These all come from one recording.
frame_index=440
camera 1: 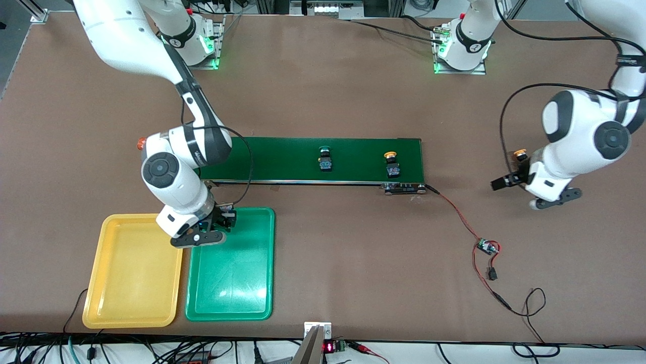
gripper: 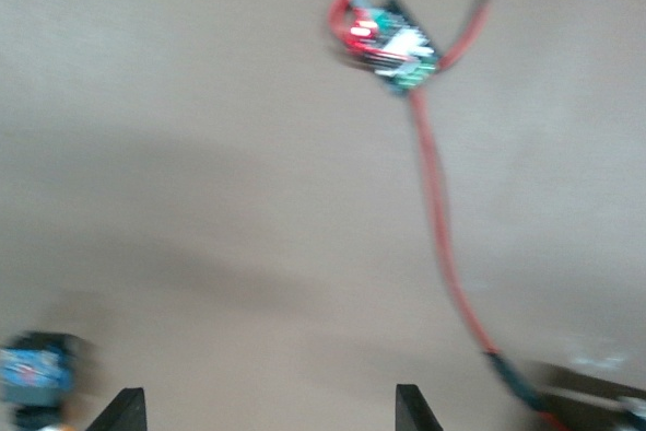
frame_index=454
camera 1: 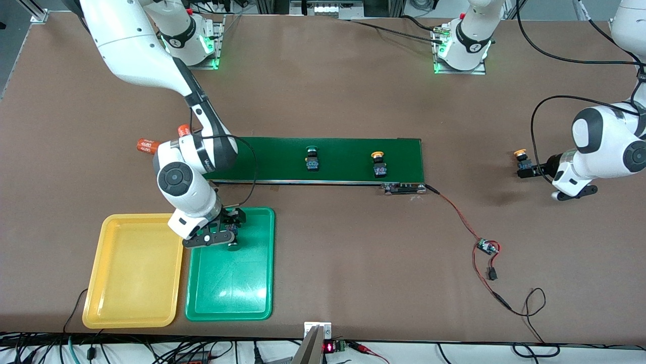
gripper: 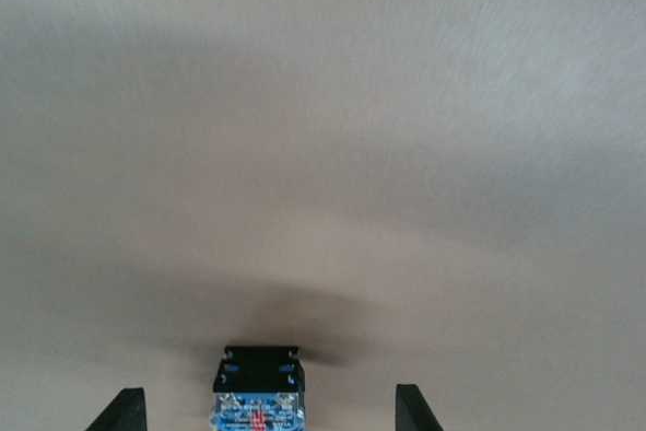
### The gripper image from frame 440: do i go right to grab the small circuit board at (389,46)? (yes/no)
yes

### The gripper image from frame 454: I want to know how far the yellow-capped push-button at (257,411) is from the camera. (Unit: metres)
Somewhere near 0.161 m.

